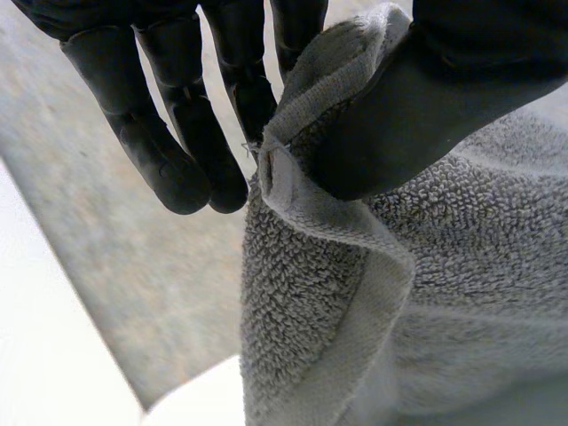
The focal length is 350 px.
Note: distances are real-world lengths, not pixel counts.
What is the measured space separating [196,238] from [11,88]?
1.338ft

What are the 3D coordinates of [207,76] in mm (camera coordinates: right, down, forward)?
(-148, -265, 661)

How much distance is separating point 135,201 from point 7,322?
0.26 m

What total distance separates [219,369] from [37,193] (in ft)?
1.50

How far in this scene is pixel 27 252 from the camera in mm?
567

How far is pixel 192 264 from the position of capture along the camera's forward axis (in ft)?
2.18

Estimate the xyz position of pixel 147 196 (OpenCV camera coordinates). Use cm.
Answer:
(-25.5, -3.6, 64.6)

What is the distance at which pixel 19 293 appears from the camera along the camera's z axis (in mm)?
524

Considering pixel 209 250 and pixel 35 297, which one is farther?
pixel 209 250

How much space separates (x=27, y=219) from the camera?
595 millimetres

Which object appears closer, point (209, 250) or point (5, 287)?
point (5, 287)

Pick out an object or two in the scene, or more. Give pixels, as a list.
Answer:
- towel (355, 303)

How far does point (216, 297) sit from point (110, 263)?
204mm

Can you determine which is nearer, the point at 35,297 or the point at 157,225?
the point at 35,297

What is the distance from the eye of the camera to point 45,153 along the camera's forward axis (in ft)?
2.00

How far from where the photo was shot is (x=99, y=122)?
628mm

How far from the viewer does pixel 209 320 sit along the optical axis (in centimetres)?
67.0

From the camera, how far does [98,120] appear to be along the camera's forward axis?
0.63 m
